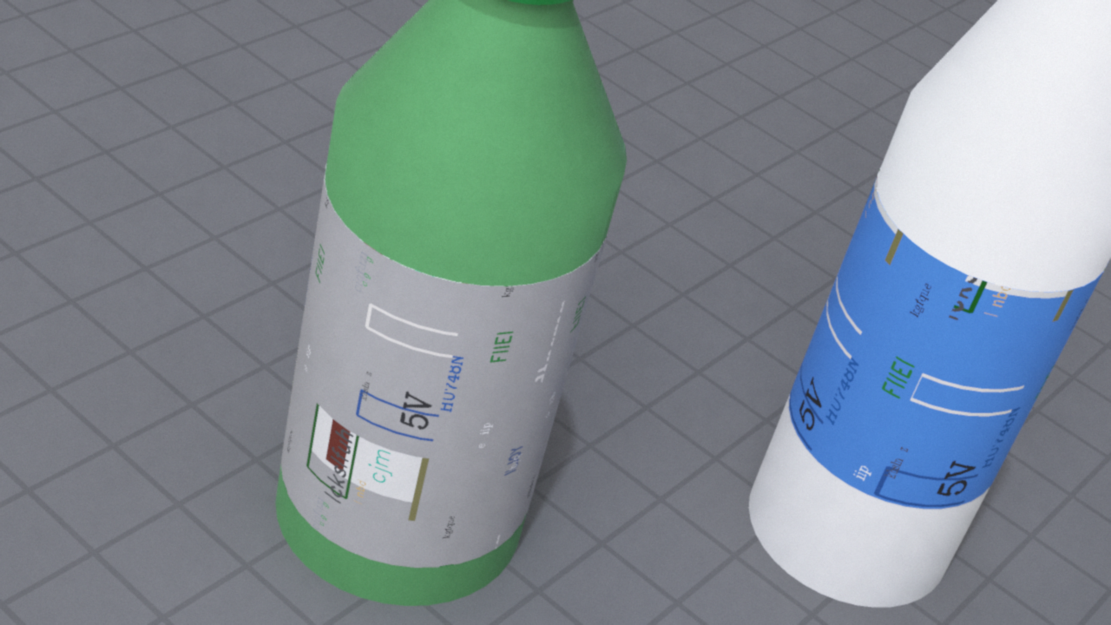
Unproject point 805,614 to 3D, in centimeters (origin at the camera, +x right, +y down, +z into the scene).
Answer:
(6.8, 8.2, 46.8)

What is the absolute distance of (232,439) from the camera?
473 mm

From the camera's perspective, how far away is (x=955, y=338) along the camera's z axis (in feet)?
1.359

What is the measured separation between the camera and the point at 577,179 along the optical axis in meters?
0.369

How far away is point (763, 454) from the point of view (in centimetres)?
51.4

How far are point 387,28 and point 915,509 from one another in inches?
12.07

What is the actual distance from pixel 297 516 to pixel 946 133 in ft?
0.616

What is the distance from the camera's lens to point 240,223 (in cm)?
54.6

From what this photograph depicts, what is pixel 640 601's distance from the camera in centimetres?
45.8

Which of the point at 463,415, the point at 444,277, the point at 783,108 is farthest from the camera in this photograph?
the point at 783,108

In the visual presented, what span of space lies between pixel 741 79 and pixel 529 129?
337 mm

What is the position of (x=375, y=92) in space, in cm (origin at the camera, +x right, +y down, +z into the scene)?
(-3.9, -4.8, 37.0)

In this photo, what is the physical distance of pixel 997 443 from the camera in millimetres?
441

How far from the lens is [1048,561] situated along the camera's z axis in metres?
0.504

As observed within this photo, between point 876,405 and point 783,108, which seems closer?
point 876,405

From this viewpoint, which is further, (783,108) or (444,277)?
(783,108)

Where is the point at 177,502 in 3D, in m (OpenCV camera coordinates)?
(-0.100, 0.050, 0.451)

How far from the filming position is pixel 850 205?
24.78 inches

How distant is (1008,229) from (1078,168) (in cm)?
2.1

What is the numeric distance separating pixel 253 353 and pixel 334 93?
146 millimetres

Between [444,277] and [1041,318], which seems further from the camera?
[1041,318]

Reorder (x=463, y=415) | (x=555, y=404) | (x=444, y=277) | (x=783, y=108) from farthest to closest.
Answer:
(x=783, y=108)
(x=555, y=404)
(x=463, y=415)
(x=444, y=277)

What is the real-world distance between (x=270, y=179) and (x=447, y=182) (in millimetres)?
220
